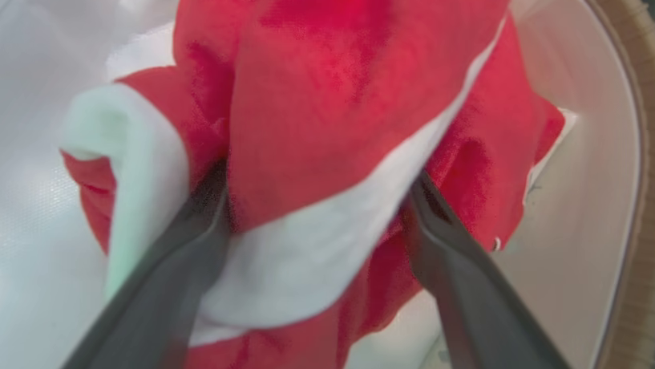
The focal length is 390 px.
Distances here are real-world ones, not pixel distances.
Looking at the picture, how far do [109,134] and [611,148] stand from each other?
15.6cm

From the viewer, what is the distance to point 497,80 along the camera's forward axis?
98 millimetres

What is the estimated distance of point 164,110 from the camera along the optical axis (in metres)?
0.08

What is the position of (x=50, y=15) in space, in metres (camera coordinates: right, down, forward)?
(-0.108, -0.066, 0.139)

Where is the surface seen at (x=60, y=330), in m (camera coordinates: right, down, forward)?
(-0.118, 0.065, 0.169)

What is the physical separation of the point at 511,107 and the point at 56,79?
0.17m

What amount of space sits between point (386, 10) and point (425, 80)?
0.02 meters

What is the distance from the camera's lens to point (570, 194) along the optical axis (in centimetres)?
14.7

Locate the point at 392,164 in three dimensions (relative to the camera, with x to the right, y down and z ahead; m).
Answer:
(0.014, -0.004, 0.082)

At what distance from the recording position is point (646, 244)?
0.12 metres

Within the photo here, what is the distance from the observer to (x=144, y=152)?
78 mm

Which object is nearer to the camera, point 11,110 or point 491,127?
point 491,127

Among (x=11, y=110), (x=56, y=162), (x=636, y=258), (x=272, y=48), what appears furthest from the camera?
(x=56, y=162)

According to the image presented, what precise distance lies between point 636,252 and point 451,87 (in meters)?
0.09

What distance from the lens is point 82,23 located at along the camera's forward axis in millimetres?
151

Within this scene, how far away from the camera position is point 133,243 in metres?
0.08

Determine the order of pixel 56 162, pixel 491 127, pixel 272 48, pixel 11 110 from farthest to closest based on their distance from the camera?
pixel 56 162 → pixel 11 110 → pixel 491 127 → pixel 272 48

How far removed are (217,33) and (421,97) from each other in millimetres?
49

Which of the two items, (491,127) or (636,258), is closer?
(491,127)

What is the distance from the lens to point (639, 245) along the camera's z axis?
4.72 inches

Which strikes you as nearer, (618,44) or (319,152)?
(319,152)

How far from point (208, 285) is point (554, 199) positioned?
133 millimetres

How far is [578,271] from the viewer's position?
13.4 cm
